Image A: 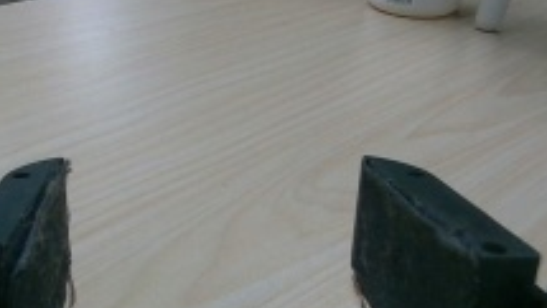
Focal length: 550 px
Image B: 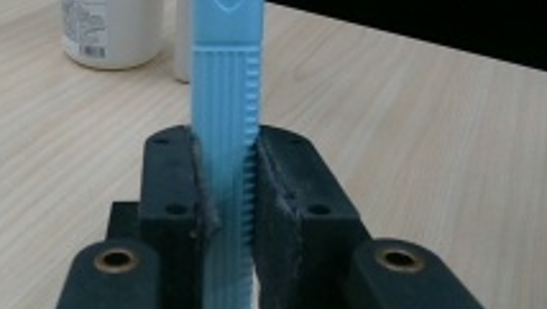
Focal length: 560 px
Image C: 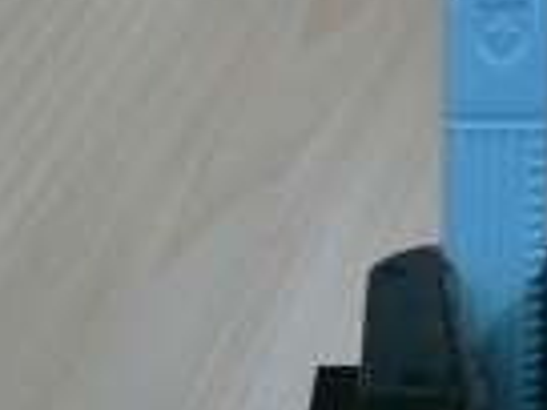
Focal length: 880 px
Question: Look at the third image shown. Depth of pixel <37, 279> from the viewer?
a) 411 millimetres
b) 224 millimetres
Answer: b

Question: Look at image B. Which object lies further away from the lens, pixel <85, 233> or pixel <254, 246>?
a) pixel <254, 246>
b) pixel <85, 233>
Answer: b

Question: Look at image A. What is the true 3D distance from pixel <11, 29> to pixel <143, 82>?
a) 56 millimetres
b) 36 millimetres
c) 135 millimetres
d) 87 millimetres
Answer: c

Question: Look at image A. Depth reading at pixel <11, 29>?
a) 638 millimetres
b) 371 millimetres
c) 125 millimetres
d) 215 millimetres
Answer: b

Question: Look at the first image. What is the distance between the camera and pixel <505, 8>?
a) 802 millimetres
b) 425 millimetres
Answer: b

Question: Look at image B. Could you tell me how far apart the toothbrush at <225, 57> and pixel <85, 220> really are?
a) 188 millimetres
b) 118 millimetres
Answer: a

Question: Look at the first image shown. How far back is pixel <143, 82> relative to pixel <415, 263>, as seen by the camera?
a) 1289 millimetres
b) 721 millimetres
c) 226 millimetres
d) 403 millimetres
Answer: c

